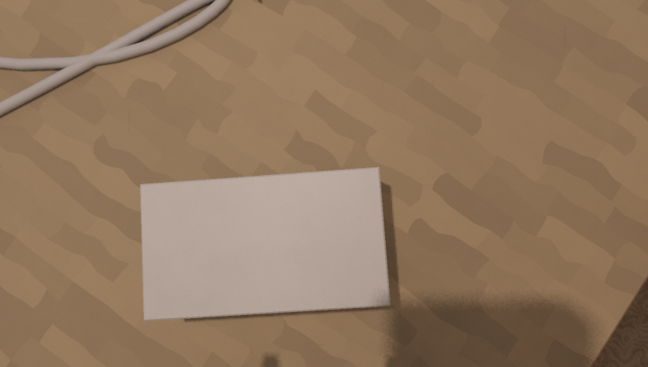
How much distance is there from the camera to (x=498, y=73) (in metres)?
0.26

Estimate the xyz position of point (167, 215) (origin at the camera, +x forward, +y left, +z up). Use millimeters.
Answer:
(209, 75, -15)

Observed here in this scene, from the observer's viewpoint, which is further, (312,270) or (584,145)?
(584,145)

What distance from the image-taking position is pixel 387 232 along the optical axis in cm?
25.0

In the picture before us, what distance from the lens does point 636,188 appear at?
0.809 ft

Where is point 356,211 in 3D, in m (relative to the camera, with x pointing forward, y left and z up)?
(0.205, -0.015, -0.013)

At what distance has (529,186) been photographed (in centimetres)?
24.9

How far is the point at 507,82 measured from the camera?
255 millimetres

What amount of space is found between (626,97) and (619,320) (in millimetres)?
126

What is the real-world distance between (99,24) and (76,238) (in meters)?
0.13

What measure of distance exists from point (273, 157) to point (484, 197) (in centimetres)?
12.3

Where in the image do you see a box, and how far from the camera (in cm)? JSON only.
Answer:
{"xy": [264, 245], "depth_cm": 20.5}

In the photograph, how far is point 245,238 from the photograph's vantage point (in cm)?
20.6

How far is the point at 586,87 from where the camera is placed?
0.25 meters

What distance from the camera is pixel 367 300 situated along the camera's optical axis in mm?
201

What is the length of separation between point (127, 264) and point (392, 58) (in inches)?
7.73
